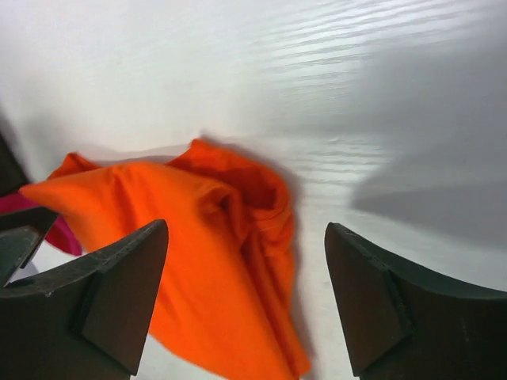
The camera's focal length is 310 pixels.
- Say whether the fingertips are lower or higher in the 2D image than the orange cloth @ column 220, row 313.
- Higher
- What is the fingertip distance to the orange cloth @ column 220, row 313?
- About 10.7cm
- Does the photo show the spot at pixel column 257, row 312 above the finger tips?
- No
